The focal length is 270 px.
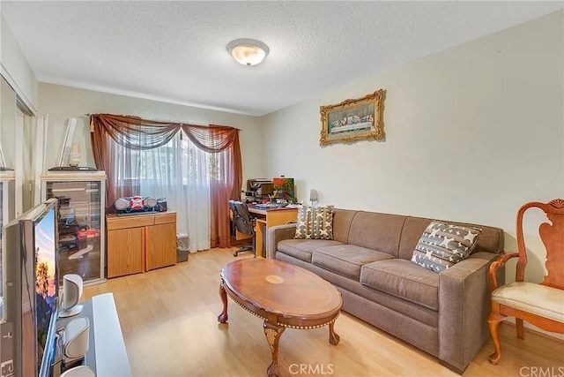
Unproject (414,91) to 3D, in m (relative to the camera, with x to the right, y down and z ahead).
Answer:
(1.37, -1.00, 2.76)

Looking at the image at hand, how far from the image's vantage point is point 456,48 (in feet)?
8.02

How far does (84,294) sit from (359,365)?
283 cm

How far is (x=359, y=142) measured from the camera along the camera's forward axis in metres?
3.33

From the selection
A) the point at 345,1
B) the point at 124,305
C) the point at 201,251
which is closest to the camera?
the point at 345,1

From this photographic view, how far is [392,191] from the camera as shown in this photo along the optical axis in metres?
2.98

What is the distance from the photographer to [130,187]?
12.2 ft

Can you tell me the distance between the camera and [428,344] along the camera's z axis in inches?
71.1

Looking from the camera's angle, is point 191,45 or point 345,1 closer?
point 345,1

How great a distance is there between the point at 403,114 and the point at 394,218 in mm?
1121

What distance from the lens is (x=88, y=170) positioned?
10.3 ft

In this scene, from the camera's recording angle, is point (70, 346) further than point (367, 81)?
No

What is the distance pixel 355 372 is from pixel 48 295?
1.69 metres

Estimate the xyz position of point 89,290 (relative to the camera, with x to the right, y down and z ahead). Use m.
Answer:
(-2.13, 1.12, 2.95)

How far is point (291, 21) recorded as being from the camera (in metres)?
2.02

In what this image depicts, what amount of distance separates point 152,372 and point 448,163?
2.90 metres

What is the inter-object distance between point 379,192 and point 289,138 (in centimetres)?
189

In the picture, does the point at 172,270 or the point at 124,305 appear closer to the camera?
the point at 124,305

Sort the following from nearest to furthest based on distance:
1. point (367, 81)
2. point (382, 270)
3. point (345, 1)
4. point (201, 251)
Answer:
point (345, 1)
point (382, 270)
point (367, 81)
point (201, 251)

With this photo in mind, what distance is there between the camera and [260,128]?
5.14 m

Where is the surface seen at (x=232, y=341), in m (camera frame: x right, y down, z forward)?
(-0.38, 1.15, 2.01)

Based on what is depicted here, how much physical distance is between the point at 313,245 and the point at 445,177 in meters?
1.47

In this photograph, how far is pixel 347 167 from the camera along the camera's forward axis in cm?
349
